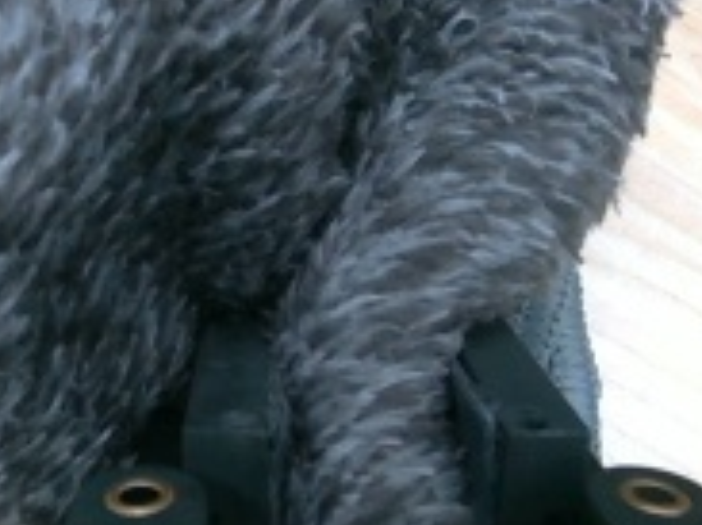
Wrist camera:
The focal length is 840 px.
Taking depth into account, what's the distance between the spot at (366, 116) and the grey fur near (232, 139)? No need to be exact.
2 centimetres

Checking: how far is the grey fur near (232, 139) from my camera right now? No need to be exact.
9 centimetres

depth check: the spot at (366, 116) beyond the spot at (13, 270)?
yep

